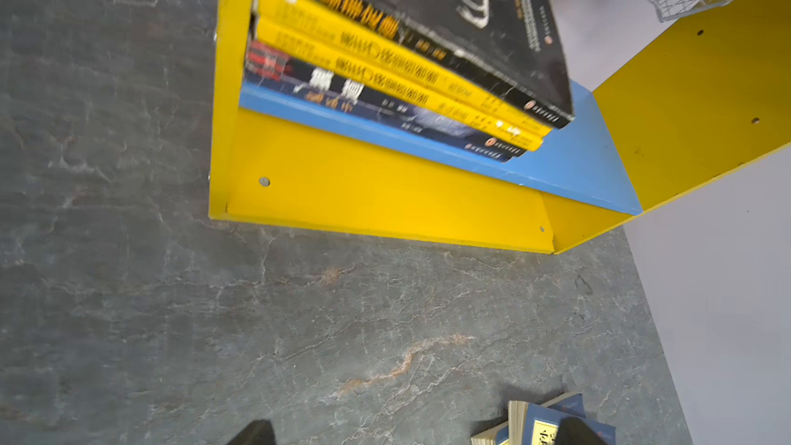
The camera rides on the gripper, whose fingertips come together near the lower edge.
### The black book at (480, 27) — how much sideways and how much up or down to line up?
Aiming the tool tip at the black book at (480, 27) without moving forward requires 46 mm right and 118 mm up.

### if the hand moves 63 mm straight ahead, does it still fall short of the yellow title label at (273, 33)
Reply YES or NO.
YES

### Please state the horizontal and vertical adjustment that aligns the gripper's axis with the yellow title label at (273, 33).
Relative to where the gripper currently aims, the yellow title label at (273, 33) lies 61 mm left and 109 mm up.

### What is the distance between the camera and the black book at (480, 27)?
The estimated depth of the black book at (480, 27) from the camera is 191 mm.

